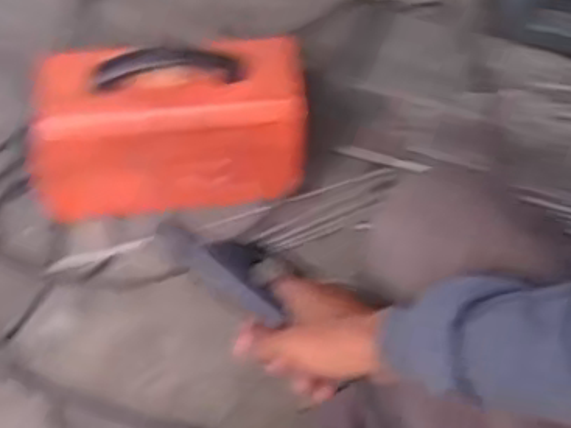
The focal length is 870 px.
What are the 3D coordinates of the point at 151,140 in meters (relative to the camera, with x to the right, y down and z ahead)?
(-0.162, -0.089, 1.054)

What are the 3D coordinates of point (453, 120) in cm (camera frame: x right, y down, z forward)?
(22.8, -12.7, 116.7)

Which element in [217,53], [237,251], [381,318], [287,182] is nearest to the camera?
[381,318]

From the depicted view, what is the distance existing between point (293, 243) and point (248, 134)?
7.32 inches

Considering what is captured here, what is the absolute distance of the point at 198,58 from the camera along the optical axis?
1045mm

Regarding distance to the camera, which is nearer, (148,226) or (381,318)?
(381,318)

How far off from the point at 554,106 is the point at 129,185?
1.890ft

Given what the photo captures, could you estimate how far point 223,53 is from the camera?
105.8 cm

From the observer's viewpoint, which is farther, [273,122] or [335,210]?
[335,210]

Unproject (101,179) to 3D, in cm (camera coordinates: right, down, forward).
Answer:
(-23.1, -4.3, 110.5)

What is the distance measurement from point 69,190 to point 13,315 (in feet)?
0.555

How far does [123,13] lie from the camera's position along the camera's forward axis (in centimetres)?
125.7

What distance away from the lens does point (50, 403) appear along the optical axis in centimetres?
107.0

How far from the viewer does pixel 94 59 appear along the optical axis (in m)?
1.041

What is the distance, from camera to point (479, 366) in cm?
53.3

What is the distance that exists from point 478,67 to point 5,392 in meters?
0.749

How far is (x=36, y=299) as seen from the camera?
3.675ft

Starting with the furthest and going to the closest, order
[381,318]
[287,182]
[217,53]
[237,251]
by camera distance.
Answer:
[287,182], [217,53], [237,251], [381,318]

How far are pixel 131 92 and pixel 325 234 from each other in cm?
33.0

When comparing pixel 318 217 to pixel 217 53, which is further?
pixel 318 217

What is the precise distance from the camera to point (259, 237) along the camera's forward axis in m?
1.181

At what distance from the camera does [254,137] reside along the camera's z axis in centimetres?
107.6

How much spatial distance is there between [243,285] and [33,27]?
30.42 inches
